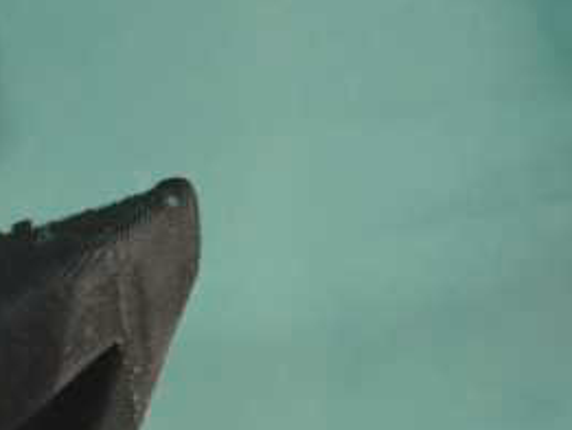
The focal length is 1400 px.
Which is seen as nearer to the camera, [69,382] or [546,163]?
[69,382]

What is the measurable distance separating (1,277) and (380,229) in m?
0.311

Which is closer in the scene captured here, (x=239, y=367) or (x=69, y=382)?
(x=69, y=382)

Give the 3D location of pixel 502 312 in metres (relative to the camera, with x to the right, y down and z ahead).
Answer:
(0.070, 0.032, 0.451)

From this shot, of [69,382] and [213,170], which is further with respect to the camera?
[213,170]

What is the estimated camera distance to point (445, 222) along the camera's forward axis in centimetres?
43.2

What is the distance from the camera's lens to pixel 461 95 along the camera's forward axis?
40.7cm

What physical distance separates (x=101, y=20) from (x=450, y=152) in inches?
4.31

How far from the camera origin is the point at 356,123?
41.2 centimetres

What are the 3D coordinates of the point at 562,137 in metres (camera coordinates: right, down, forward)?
(0.083, -0.023, 0.415)

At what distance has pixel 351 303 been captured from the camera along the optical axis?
44.8 cm

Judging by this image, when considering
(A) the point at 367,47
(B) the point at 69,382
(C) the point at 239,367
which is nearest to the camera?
(B) the point at 69,382

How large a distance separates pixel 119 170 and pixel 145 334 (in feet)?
0.889

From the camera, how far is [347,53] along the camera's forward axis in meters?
0.399

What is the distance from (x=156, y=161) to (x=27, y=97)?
1.63 inches

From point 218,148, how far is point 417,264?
7.5 centimetres

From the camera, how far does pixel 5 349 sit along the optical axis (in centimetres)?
11.4

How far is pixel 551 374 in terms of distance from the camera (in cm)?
46.6

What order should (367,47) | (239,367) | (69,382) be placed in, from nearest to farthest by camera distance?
1. (69,382)
2. (367,47)
3. (239,367)

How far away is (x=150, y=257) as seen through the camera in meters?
0.151

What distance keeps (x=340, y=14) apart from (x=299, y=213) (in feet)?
0.224

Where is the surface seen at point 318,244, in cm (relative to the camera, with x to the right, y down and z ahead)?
(1.0, 0.9, 43.5)

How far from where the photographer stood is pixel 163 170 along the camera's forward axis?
1.377ft
